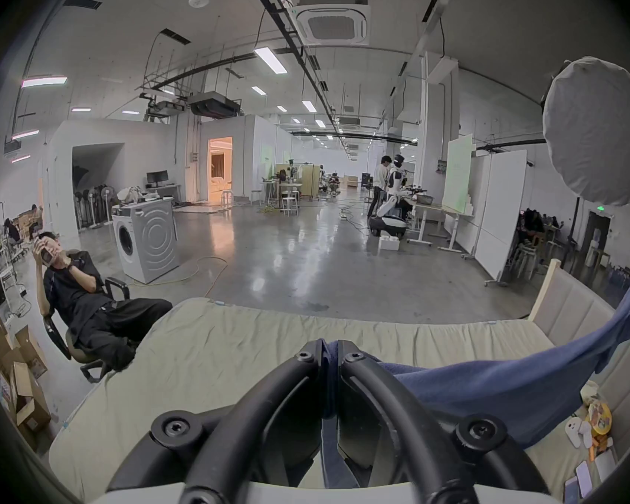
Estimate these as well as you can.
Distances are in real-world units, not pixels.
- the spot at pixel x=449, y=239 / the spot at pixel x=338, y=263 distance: 2.69m
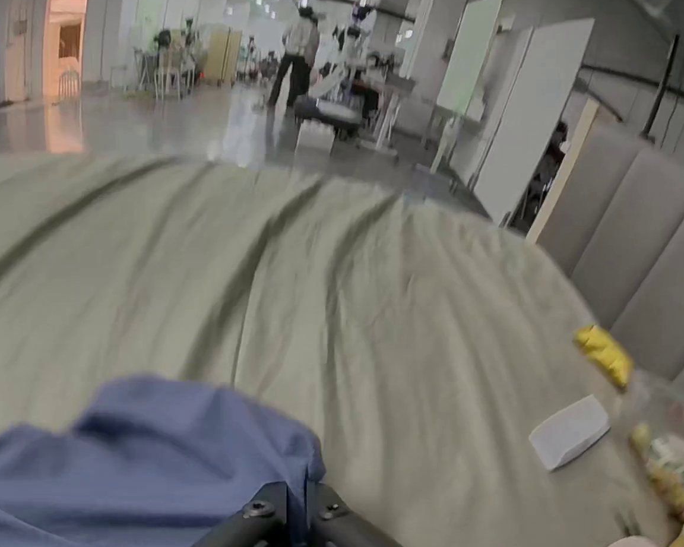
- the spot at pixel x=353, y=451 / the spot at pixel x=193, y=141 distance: 3.11m
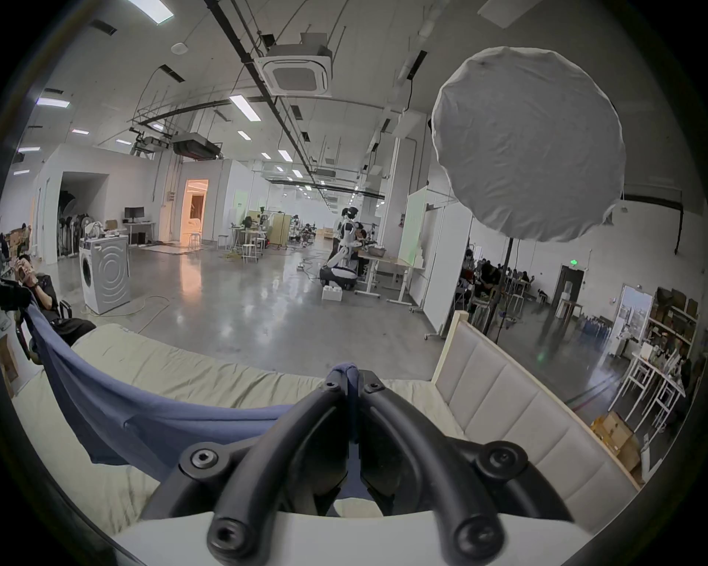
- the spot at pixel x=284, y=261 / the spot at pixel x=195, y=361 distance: 4.30m
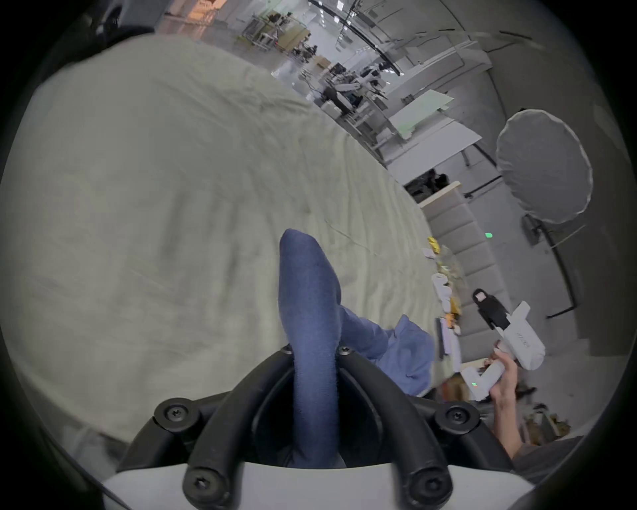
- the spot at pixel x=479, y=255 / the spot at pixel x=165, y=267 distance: 1.30m
